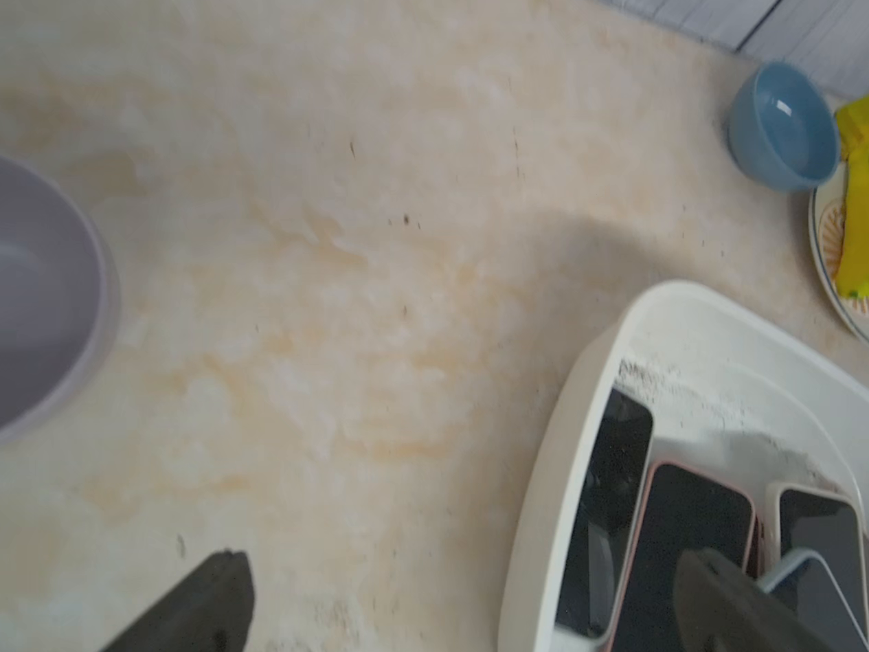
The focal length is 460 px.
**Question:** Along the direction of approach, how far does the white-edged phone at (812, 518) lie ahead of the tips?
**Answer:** about 173 mm

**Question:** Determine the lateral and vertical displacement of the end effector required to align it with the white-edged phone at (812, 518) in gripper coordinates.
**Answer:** right by 267 mm, then down by 197 mm

